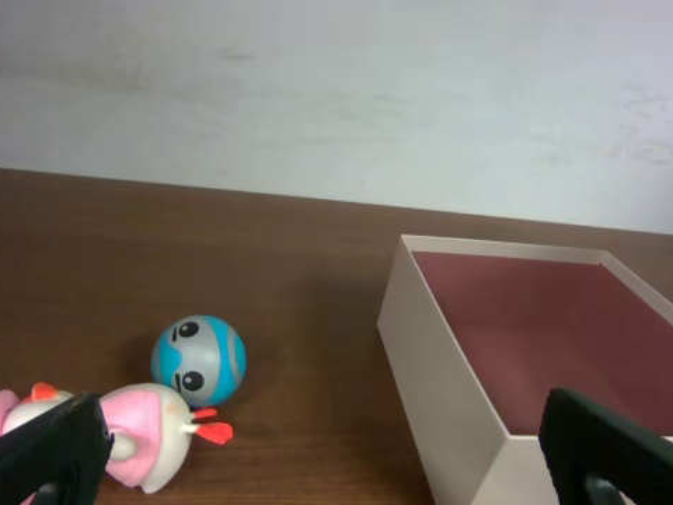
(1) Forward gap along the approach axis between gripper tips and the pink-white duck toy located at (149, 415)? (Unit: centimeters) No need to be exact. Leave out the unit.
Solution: 10
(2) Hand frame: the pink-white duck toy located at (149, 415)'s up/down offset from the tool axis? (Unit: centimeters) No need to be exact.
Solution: down: 11
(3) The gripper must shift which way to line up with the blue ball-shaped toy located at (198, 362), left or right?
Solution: left
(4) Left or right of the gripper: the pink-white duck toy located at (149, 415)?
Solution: left
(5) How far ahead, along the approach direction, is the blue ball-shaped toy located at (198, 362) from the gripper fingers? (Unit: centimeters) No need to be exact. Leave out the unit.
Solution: 14
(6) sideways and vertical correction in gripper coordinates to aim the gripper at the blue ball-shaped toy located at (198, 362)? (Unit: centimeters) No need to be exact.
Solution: left: 8, then down: 10
